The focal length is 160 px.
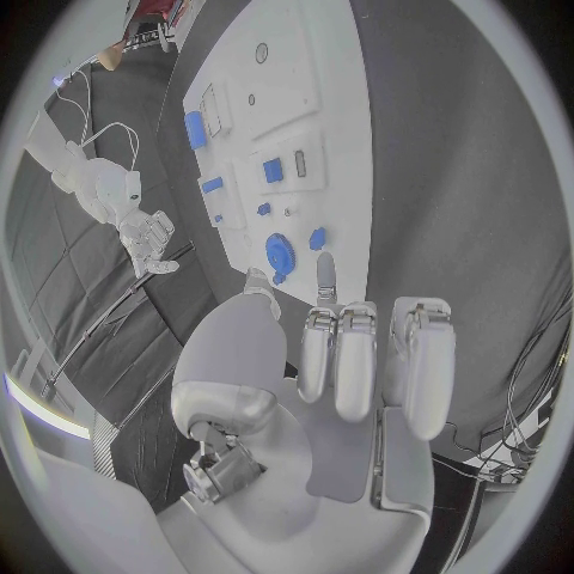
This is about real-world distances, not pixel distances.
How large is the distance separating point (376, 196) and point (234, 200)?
234 millimetres

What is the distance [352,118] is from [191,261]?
127.9 centimetres

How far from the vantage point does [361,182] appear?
13.7 cm

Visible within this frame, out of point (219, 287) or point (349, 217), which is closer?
point (349, 217)

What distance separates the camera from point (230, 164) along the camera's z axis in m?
0.24

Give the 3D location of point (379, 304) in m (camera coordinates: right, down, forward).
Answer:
(0.116, 0.018, 0.191)

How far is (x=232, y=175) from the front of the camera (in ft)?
0.81

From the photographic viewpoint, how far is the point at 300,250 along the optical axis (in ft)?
0.79

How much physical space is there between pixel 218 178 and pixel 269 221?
0.412ft

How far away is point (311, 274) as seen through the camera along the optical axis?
0.25 m

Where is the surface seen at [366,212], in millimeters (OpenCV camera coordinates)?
(79, -63, 149)

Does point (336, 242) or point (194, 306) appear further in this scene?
point (194, 306)

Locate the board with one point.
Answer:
[287, 72]

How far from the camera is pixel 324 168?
0.507ft

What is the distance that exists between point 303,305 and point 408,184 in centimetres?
23.0

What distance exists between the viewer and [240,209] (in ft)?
0.92

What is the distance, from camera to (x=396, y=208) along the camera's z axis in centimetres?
13.0
